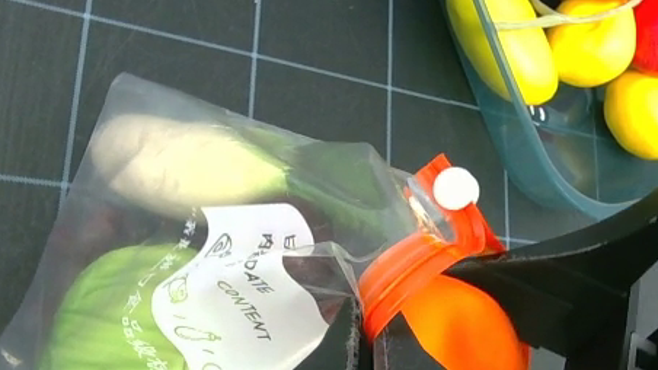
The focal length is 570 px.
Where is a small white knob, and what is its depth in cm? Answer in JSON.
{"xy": [456, 190], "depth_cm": 22.0}
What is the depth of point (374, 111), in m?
0.427
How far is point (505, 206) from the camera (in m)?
0.468
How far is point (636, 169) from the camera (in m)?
0.547
